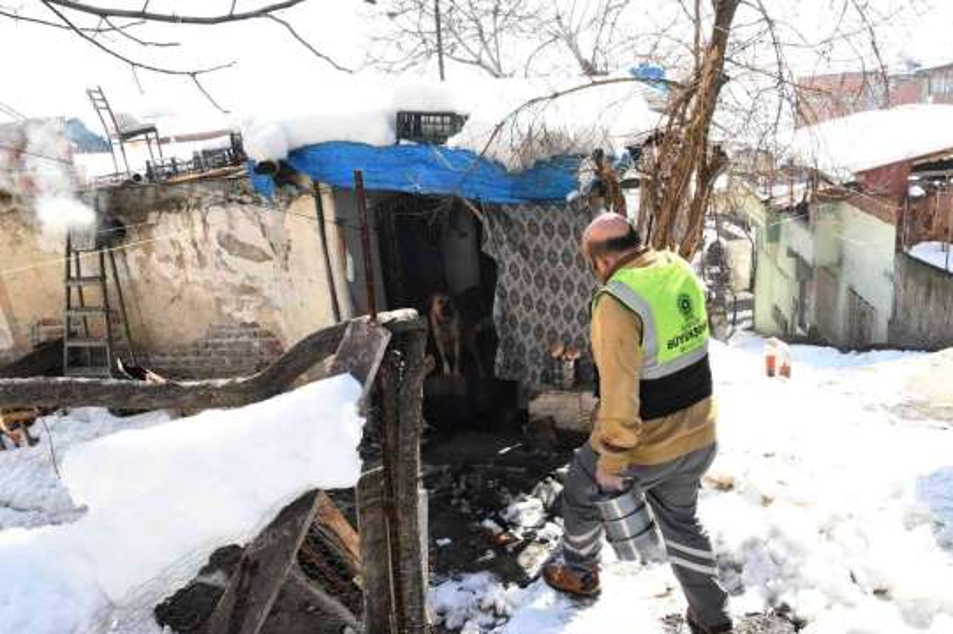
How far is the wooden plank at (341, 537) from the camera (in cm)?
271.9
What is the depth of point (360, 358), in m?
2.059
